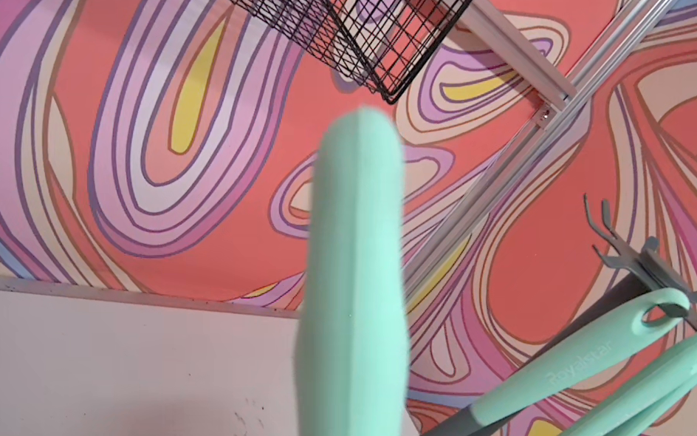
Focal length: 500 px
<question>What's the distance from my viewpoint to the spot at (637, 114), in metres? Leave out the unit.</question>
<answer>0.690</answer>
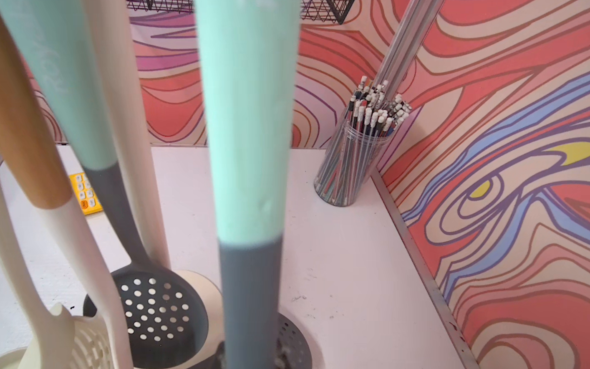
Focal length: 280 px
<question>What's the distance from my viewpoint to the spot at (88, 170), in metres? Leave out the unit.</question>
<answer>0.097</answer>
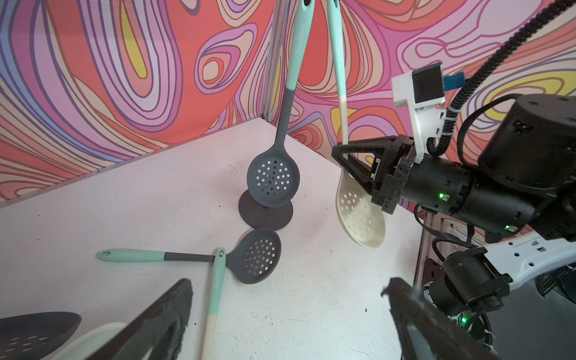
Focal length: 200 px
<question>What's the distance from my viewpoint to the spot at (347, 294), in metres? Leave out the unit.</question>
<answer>0.408</answer>
